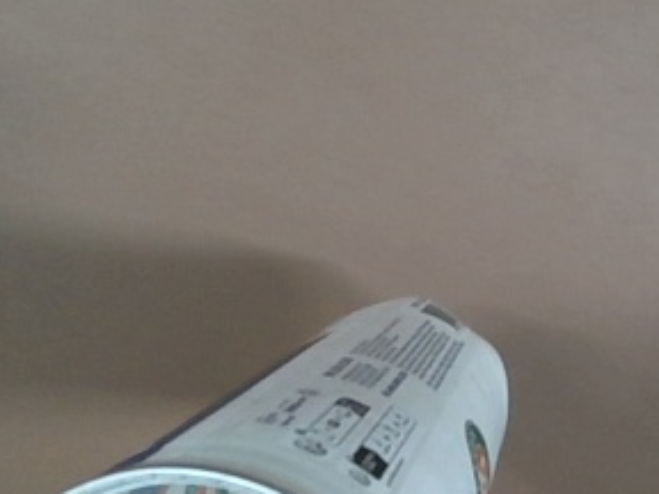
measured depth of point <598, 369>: 42.4 cm
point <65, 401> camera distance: 42.6 cm
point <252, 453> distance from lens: 14.8 cm
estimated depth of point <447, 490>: 16.4 cm
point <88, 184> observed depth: 41.2 cm
